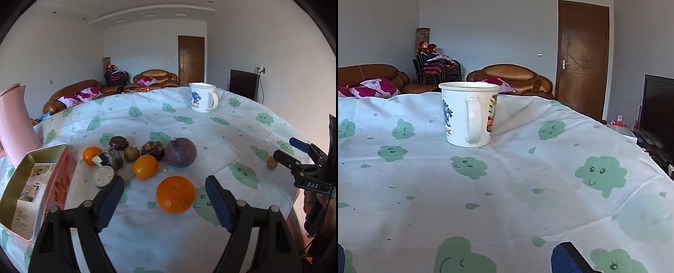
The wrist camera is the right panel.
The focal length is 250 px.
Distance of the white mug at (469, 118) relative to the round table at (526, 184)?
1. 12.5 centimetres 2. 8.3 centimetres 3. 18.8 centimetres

1.

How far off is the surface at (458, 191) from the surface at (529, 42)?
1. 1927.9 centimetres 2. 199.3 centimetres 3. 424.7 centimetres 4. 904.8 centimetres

3.

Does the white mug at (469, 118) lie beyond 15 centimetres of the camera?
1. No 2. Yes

2.

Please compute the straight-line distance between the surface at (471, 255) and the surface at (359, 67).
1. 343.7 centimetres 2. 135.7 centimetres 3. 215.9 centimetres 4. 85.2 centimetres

1.

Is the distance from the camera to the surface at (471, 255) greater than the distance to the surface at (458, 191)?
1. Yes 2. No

2.

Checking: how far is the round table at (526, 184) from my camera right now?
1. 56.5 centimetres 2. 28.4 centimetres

2.

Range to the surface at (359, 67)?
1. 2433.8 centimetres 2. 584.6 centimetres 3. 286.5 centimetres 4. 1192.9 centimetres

3.

